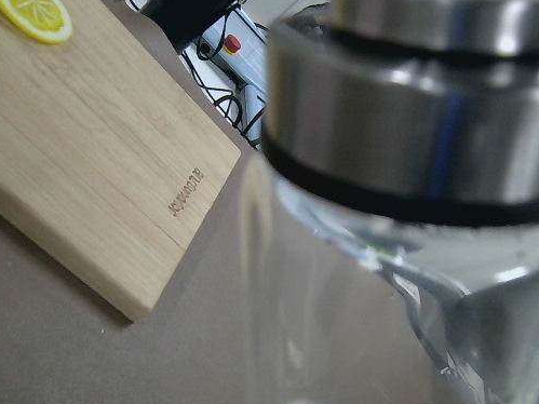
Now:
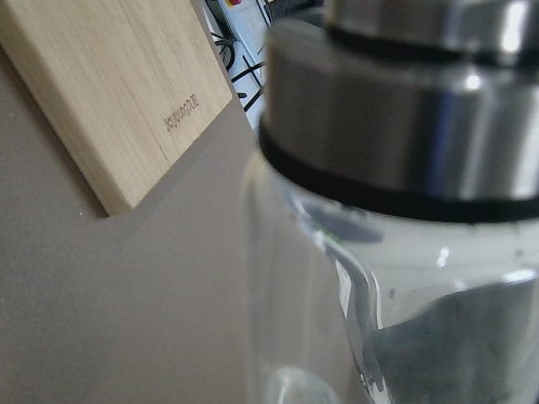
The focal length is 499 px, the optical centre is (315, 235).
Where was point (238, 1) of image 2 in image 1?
[237, 47]
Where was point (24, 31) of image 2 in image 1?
[0, 184]
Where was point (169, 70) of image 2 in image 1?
[162, 156]
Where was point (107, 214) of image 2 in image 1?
[130, 320]
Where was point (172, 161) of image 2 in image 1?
[185, 244]
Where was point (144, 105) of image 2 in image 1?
[142, 201]
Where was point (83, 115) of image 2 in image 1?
[78, 238]
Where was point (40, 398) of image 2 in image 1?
out of view
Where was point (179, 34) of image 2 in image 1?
[167, 115]
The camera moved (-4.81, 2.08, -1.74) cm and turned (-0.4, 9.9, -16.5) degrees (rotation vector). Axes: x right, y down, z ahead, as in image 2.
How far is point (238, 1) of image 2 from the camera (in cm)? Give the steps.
In image 1: (237, 47)
Lens distortion: small
Corrected for the turn = (237, 47) rotated by (0.4, -9.9, 16.5) degrees = (207, 9)
Parallax in x = 207 − 238 = -31 px
Pixels from centre = 207 − 315 = -108 px
Depth = (focal length × move right − pixels from centre × move ahead) ÷ parallax = (499 × (-4.81) − (-108) × (-1.74)) ÷ (-31) = (-2400.19 − 187.92) ÷ (-31) = -2588.11 ÷ (-31) = 83.5 cm
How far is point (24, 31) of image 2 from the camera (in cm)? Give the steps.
In image 1: (0, 184)
Lens distortion: small
Corrected for the turn = (0, 184) rotated by (0.4, -9.9, 16.5) degrees = (-102, 60)
Parallax in x = -102 − 24 = -126 px
Pixels from centre = -102 − 315 = -417 px
Depth = (focal length × move right − pixels from centre × move ahead) ÷ parallax = (499 × (-4.81) − (-417) × (-1.74)) ÷ (-126) = (-2400.19 − 725.58) ÷ (-126) = -3125.77 ÷ (-126) = 24.8 cm
